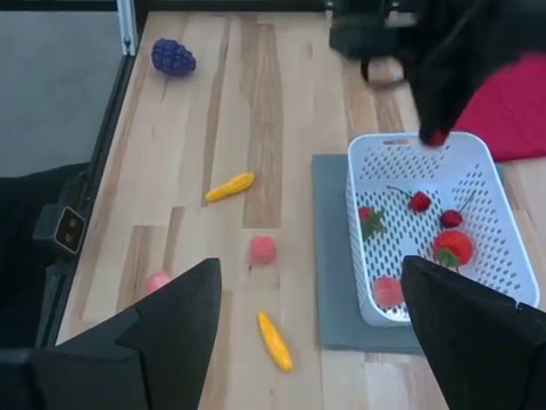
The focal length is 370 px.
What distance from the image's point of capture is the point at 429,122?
30.0 cm

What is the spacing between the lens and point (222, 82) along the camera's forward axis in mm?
551

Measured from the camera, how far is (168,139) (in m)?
0.50

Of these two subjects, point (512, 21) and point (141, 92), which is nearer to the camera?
point (512, 21)

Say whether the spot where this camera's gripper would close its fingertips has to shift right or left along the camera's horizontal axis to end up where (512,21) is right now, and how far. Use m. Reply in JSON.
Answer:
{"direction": "right", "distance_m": 0.125}

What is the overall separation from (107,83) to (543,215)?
1728 millimetres

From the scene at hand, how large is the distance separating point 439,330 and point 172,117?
0.49 m

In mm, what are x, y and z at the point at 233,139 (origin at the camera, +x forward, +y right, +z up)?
(502, -53, 89)

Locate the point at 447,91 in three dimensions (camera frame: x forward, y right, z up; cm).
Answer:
(27.5, 13.1, 8.5)

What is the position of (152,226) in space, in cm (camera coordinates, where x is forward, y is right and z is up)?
(44.3, -14.4, -2.5)

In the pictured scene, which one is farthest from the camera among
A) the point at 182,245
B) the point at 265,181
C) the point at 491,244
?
the point at 265,181

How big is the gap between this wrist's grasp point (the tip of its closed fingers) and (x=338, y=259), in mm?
312

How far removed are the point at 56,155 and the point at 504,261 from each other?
5.282 feet

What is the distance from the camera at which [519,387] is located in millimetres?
62

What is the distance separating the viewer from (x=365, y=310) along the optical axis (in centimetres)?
35.1

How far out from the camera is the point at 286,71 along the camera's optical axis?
0.56m

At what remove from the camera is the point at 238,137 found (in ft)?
1.65

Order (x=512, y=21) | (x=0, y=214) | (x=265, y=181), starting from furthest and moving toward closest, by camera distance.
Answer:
(x=0, y=214)
(x=265, y=181)
(x=512, y=21)

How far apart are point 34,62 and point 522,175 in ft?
6.71

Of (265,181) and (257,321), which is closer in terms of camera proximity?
(257,321)

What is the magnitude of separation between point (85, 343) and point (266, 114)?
1.593 ft

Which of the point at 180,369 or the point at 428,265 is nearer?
the point at 180,369

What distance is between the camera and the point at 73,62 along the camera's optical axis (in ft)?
5.73

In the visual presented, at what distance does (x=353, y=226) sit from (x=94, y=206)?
0.31 metres

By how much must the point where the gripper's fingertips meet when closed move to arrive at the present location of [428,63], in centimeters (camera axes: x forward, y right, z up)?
(14.2, 9.5, 11.6)

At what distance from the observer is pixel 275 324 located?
0.39 metres

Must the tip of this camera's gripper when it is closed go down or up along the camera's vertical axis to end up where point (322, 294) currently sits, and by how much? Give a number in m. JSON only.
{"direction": "down", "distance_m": 0.076}
